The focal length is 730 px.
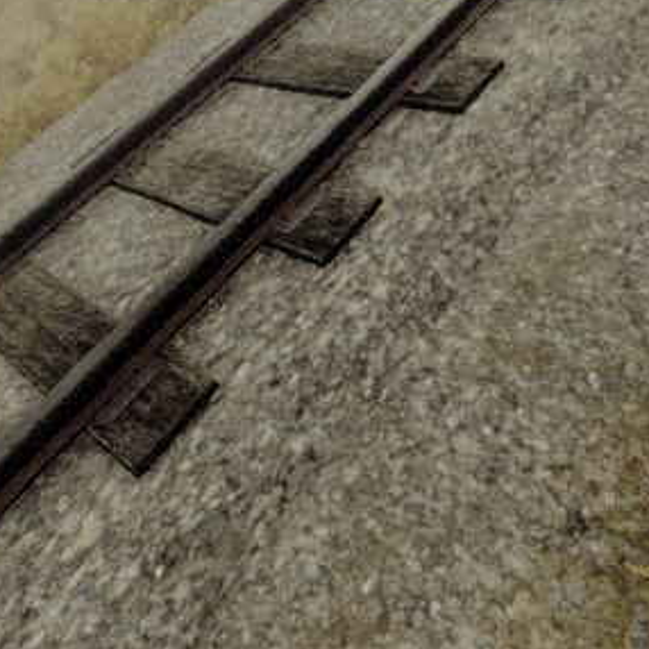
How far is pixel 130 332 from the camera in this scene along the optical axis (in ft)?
10.8

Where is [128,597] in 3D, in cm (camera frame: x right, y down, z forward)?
(-71, 94, 280)

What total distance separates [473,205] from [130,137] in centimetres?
241

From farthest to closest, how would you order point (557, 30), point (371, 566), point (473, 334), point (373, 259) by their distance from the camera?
1. point (557, 30)
2. point (373, 259)
3. point (473, 334)
4. point (371, 566)

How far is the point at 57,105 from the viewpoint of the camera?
264 inches

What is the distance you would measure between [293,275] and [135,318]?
768mm

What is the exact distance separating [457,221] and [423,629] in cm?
175

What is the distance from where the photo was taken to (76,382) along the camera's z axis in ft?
10.5

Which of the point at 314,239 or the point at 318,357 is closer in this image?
the point at 318,357

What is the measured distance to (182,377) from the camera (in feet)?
10.7

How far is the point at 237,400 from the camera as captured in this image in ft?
10.3

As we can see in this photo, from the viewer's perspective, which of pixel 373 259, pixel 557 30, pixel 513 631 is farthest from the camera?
pixel 557 30

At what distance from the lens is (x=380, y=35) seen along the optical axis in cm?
480

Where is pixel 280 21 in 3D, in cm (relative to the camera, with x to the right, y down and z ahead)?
(-34, -234, 524)

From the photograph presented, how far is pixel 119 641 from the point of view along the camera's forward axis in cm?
273

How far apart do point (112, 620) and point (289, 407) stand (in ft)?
3.18

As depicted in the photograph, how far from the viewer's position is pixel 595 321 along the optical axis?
2981 mm

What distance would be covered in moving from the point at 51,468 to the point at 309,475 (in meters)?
1.16

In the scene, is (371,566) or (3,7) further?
(3,7)

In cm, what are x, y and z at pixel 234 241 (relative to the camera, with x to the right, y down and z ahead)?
(-46, -44, 362)

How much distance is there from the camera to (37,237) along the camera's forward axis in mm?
4424

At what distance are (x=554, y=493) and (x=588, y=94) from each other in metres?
2.24

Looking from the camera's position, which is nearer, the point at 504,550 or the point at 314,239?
the point at 504,550
